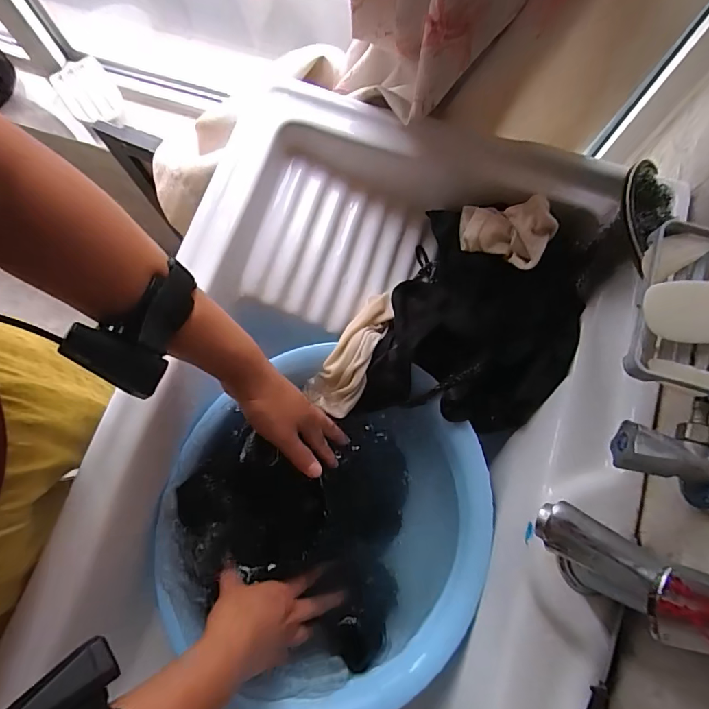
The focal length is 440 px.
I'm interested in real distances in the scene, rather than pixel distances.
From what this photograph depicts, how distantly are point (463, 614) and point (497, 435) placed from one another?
0.636 ft

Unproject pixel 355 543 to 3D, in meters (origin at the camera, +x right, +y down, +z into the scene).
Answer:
(0.001, 0.208, 0.491)

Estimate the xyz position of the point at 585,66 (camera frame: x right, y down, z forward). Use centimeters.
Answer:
(22.8, -28.4, 43.9)

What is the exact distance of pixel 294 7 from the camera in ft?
2.747

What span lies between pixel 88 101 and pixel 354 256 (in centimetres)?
72.7

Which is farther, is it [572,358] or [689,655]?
[572,358]

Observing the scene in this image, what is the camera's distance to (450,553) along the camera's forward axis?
0.519 meters

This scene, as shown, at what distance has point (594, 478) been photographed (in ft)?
1.359

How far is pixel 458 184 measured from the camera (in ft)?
1.706

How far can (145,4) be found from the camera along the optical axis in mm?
883

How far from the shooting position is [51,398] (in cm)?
40.5

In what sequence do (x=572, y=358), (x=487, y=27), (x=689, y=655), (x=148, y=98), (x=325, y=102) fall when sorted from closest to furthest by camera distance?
1. (x=689, y=655)
2. (x=487, y=27)
3. (x=572, y=358)
4. (x=325, y=102)
5. (x=148, y=98)

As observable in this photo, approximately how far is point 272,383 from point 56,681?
0.254 meters

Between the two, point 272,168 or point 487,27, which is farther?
point 272,168

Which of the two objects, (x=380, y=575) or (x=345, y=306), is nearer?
(x=380, y=575)

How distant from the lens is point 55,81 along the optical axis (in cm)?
86.2

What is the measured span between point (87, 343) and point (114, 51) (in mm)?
1024

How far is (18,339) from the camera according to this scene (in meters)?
0.434

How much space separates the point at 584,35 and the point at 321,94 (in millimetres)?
271

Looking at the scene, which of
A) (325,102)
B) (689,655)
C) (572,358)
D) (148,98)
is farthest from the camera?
(148,98)

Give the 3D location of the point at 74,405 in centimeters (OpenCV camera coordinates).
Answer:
(-28.1, 5.1, 44.6)

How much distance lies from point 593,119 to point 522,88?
91mm

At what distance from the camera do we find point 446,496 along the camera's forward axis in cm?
53.4
